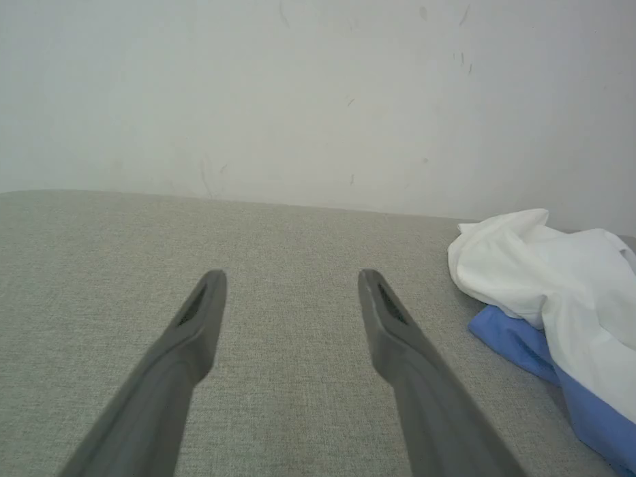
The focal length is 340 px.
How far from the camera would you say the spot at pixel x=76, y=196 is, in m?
The camera is 0.40 metres from the spot at pixel x=76, y=196.
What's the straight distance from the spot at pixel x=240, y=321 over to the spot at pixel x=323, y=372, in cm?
Straight line: 7 centimetres.
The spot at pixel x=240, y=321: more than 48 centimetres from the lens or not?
no
